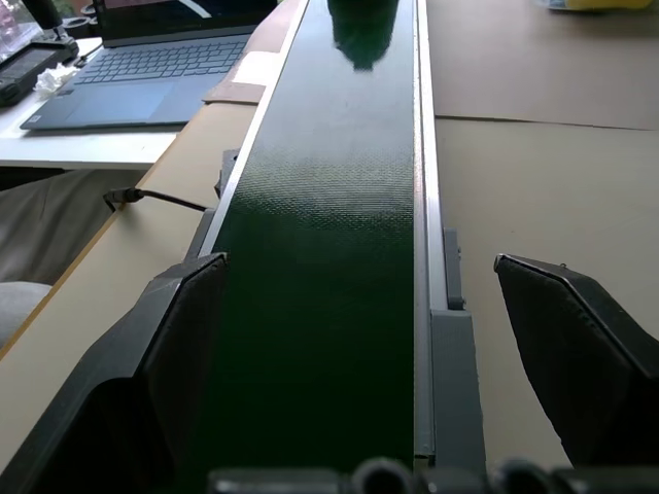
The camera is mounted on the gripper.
1. Q: distance between the point at (143, 95) and the point at (558, 114)?
A) 0.356 m
B) 0.740 m
C) 0.513 m
C)
2. How far does the camera sit from the point at (143, 95)?
A) 0.557 m
B) 0.057 m
C) 0.121 m
D) 0.260 m
A)
3. From the camera, how far is the point at (552, 228)?
A) 0.228 m
B) 0.857 m
C) 0.551 m
D) 0.354 m
A)
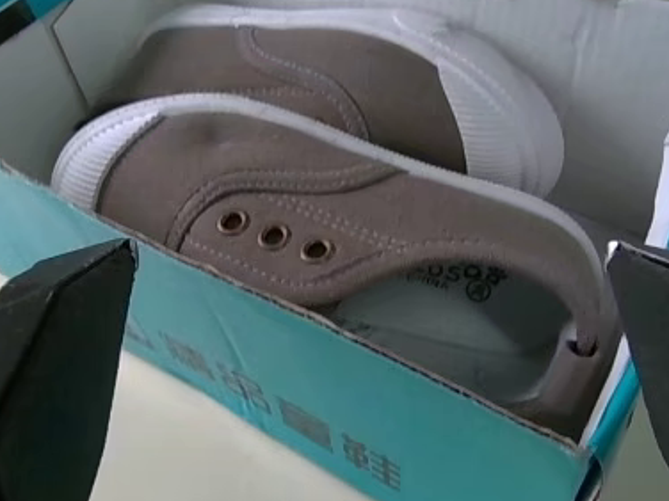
4. Q: distance between the point at (458, 84) and the point at (660, 41)?
A) 0.032 m
B) 0.054 m
B)
5. How far does the camera sit from the point at (267, 130)?
A) 0.601 m
B) 1.052 m
C) 0.344 m
D) 0.196 m
D)
6. From the camera, how far is the point at (308, 469)?
A) 0.058 m
B) 0.199 m
C) 0.108 m
B)
